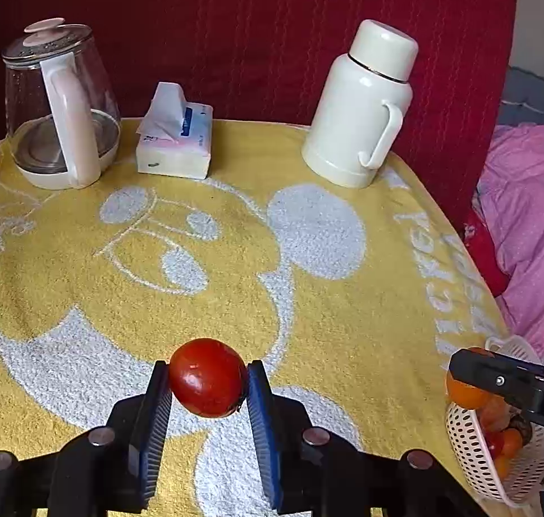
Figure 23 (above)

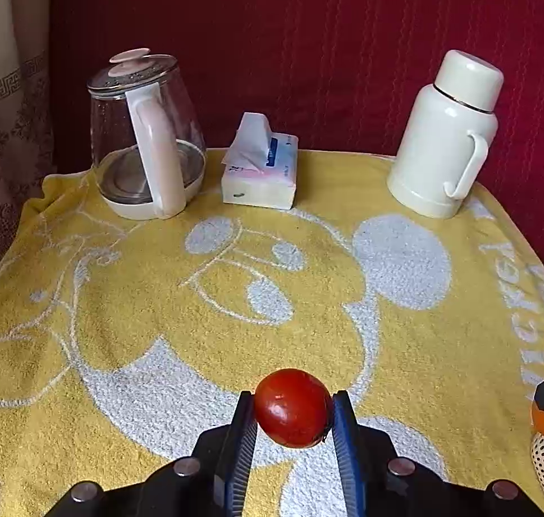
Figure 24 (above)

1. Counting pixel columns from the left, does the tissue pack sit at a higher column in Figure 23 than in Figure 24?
No.
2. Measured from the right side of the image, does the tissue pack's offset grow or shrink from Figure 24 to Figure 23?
Grow.
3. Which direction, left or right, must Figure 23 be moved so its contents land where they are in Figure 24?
Right.
